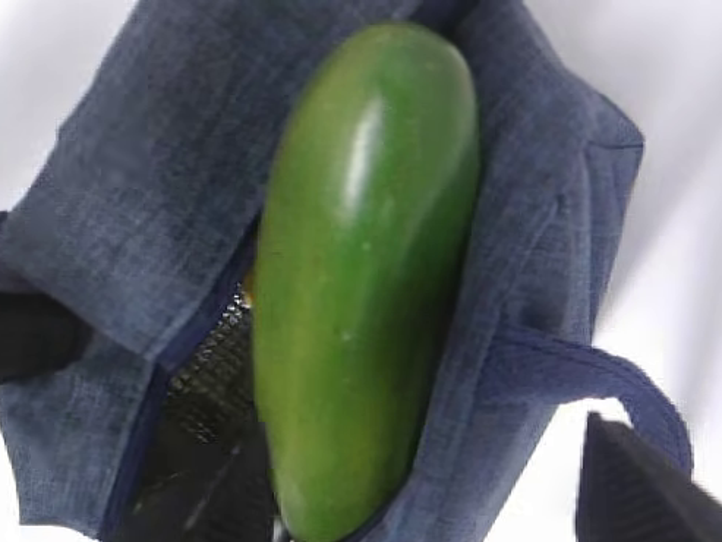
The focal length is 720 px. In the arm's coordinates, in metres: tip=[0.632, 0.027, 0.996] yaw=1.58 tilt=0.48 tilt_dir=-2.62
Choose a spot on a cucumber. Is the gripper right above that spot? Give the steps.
Cucumber: pixel (363, 279)
Spot straight below the gripper: (464, 438)
Offset right in the picture ≈ -0.017 m
Offset up in the picture ≈ 0.034 m
Picture right, in the arm's axes = (cos(yaw), sin(yaw)) = (cos(1.58), sin(1.58)) = (-0.009, 1.000)
Picture up, in the arm's axes = (-sin(yaw), cos(yaw)) = (-1.000, -0.009)
Move = offset right · picture right + offset up · picture up = -0.017 · (-0.009, 1.000) + 0.034 · (-1.000, -0.009) = (-0.034, -0.017) m
Goal = tip + move = (0.632, 0.027) + (-0.034, -0.017) = (0.598, 0.010) m
Distance to move = √((-0.034)² + (-0.017)²) = 0.038 m
Lined up (within 0.02 m)? 0.038 ≥ 0.02, so no
